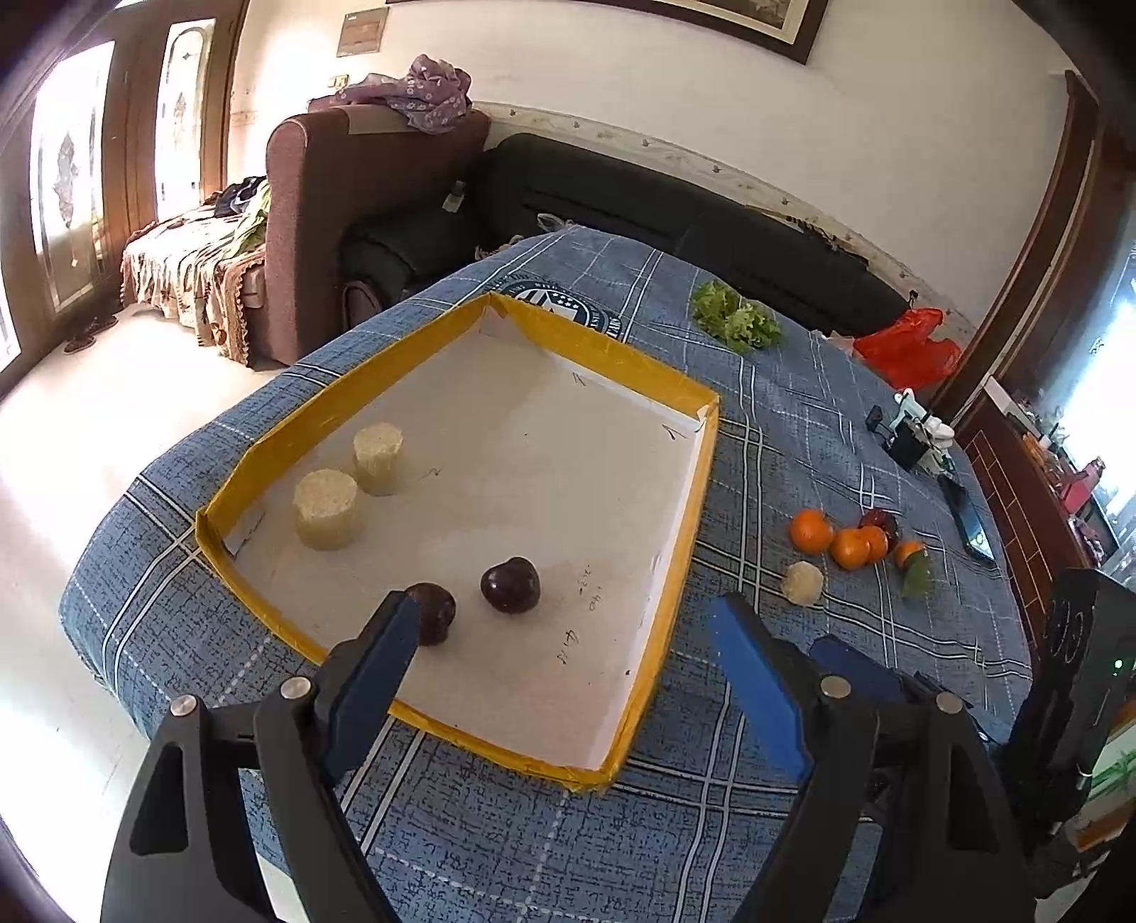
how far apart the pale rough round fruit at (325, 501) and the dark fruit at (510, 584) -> Roughly 10.2 cm.
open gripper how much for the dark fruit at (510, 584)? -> Best guess: 2.8 cm.
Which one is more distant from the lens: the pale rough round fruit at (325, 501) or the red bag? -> The red bag lies farther out.
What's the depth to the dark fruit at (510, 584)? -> The camera is 20.6 cm from the dark fruit at (510, 584).
